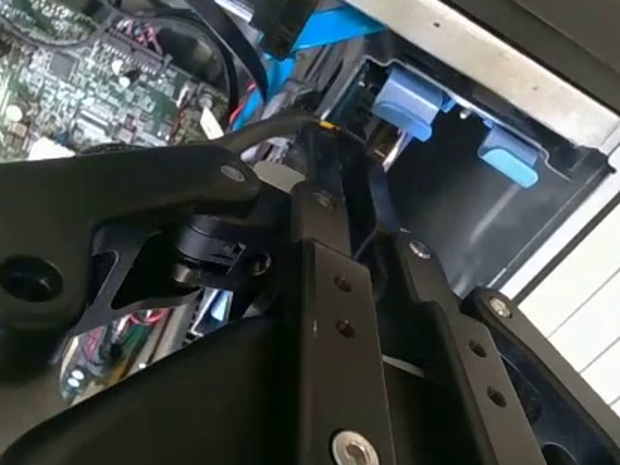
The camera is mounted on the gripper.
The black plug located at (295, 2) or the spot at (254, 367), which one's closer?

The spot at (254, 367).

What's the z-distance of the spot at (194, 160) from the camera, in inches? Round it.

4 in.

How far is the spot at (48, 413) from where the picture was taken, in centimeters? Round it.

7 cm.

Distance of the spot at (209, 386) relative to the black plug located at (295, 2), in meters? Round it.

0.07 m.

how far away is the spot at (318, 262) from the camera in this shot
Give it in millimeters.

100 mm.

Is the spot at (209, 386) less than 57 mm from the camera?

No.

